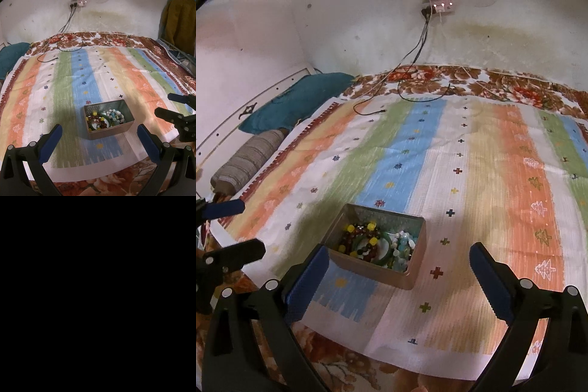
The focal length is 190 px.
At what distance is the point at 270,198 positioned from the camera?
0.457 metres

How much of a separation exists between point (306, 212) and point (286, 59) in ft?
4.040

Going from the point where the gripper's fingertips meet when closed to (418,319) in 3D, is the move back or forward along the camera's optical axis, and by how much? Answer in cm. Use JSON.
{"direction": "forward", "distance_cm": 8.0}

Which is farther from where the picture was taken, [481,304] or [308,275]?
[481,304]

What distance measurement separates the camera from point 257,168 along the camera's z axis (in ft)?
1.969

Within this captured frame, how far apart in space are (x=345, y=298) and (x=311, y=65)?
1.485m

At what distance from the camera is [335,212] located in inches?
14.92

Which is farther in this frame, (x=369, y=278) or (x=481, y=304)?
(x=369, y=278)

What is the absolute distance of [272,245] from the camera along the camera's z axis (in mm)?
342

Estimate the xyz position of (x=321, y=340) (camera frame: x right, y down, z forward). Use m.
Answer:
(-0.104, 0.205, 0.192)

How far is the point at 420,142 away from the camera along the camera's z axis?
0.488 metres

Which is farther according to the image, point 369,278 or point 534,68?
point 534,68

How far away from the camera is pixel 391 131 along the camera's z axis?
0.561 metres

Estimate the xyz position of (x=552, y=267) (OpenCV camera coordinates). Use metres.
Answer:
(0.266, 0.120, 0.205)

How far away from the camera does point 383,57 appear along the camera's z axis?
89.0cm

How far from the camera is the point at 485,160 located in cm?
39.3

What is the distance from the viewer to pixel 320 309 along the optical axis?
235 mm

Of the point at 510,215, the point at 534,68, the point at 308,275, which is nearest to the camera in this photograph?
the point at 308,275

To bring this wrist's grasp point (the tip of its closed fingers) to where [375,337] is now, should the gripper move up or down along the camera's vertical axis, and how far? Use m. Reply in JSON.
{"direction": "down", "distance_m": 0.152}

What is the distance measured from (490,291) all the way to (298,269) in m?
0.100

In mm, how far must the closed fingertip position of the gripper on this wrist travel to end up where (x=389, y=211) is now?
153

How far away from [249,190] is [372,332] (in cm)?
61.3

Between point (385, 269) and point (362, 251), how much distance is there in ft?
0.310

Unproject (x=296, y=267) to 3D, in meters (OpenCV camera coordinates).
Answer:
(-0.051, 0.037, 0.084)

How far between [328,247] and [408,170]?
0.249 m

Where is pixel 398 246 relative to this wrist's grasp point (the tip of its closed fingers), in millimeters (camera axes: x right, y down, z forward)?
(3, 46, 171)

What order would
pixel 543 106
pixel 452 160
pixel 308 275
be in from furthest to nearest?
pixel 543 106, pixel 452 160, pixel 308 275
